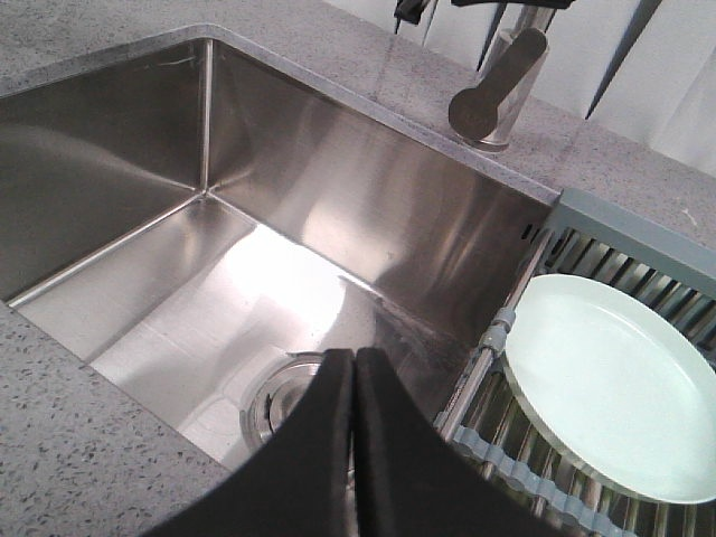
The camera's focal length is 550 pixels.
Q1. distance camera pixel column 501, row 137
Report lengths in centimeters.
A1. 48.9 centimeters

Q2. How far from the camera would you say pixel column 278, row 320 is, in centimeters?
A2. 56.2 centimeters

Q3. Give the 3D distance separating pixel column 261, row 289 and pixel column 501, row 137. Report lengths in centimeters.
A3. 28.7 centimeters

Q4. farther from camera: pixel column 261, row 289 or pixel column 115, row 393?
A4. pixel column 261, row 289

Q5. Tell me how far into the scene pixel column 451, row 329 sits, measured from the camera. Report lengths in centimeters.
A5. 59.2 centimeters

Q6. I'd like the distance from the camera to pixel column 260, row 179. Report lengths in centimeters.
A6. 62.8 centimeters

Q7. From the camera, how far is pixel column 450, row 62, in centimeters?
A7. 62.1 centimeters

